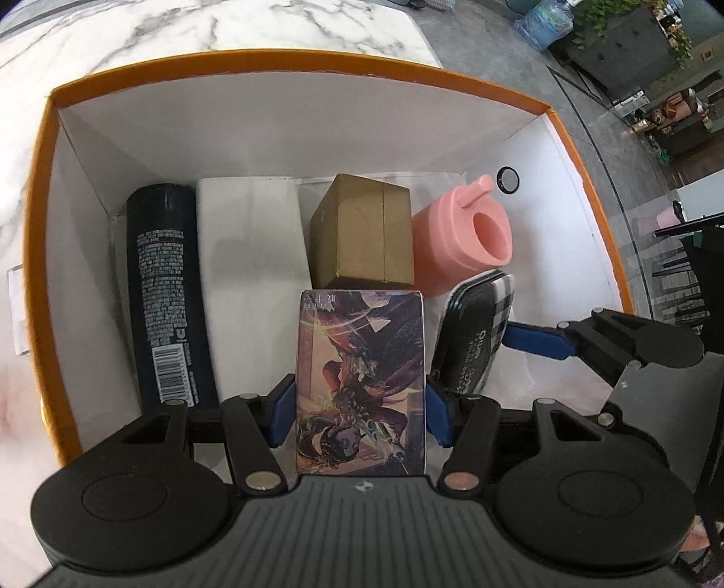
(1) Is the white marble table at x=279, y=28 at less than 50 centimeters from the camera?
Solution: Yes.
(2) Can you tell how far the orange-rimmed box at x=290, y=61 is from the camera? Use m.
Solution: 0.11 meters, roughly.
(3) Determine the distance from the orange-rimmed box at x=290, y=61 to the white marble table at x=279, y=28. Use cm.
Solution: approx 24 centimeters
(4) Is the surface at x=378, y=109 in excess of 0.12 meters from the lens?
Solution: Yes.
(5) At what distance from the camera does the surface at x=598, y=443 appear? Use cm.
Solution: It's about 6 centimeters away.
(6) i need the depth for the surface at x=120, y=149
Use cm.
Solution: Looks like 12 centimeters.
